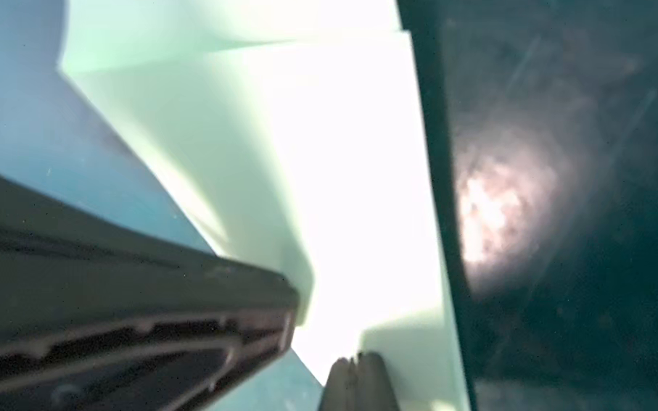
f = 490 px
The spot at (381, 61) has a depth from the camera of 0.074 m.
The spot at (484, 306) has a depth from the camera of 0.081 m.
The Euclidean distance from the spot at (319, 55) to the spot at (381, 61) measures 0.012 m.
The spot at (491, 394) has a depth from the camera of 0.087 m.
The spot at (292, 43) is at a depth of 0.083 m.
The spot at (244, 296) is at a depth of 0.093 m.
